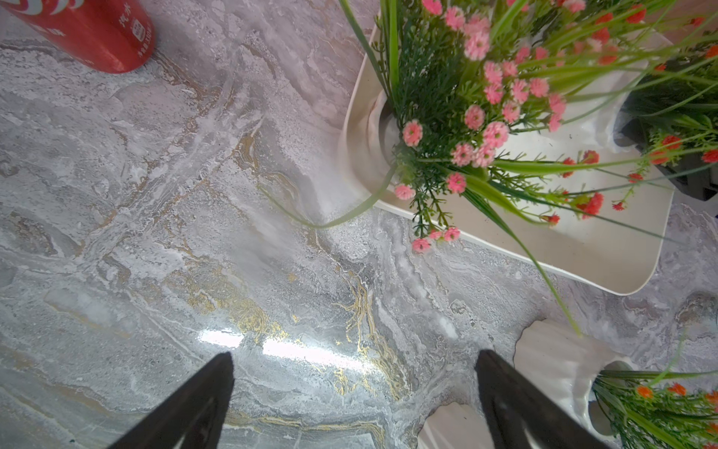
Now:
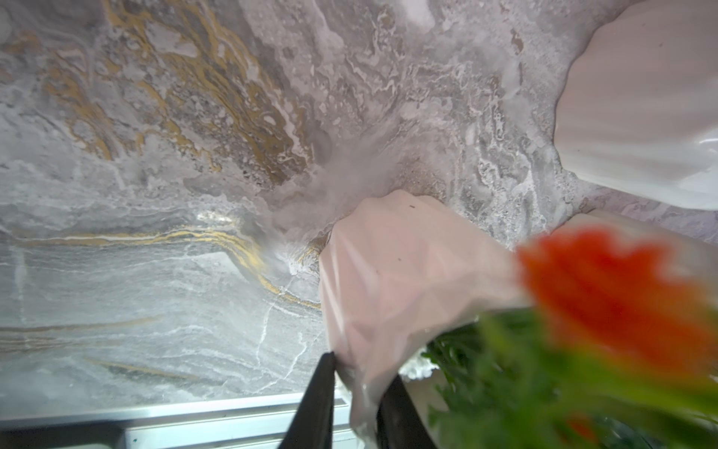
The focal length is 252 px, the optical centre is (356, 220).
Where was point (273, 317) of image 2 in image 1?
out of view
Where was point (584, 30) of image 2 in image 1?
[518, 329]
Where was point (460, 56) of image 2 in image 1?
[468, 345]
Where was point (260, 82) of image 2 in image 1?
[396, 363]
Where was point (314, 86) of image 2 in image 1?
[414, 362]
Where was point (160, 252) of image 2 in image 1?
[346, 433]
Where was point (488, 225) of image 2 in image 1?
hidden
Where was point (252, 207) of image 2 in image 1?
[385, 411]
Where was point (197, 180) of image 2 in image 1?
[368, 401]
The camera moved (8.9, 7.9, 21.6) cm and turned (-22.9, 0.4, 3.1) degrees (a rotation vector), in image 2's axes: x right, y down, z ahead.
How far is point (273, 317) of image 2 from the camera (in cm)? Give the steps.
In image 1: out of view, so can't triangulate
Depth ≈ 15.0 cm
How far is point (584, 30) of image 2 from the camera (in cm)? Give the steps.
In image 1: (518, 329)
Lens distortion: small, but non-square pixels can throw off triangulation
Depth ≈ 13.5 cm
